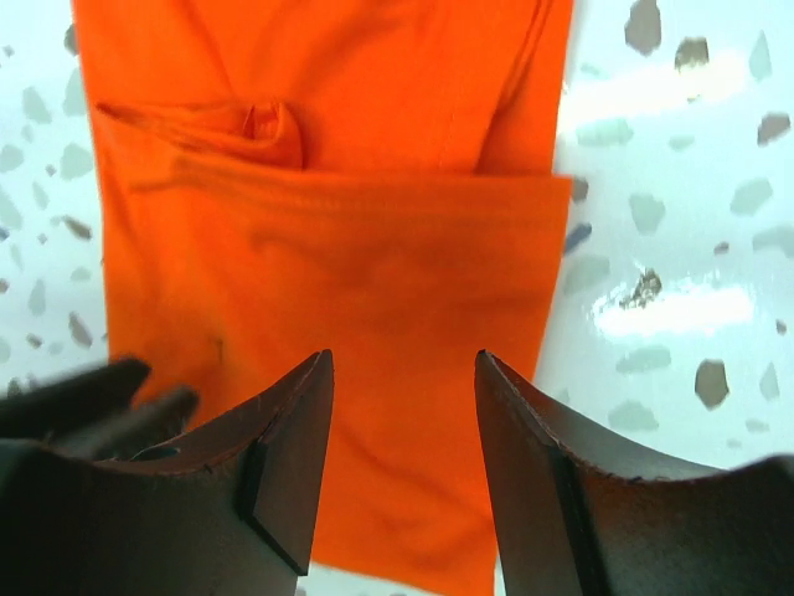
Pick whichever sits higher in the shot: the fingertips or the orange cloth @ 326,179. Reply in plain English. In the shot, the orange cloth @ 326,179 appears higher than the fingertips.
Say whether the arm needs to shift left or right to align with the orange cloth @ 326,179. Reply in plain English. From what I can see, left.
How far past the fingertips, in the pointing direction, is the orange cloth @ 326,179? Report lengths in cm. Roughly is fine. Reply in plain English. Roughly 8 cm ahead of the tips.
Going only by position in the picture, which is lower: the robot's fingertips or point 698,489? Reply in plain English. In the picture, point 698,489 appears lower than the robot's fingertips.
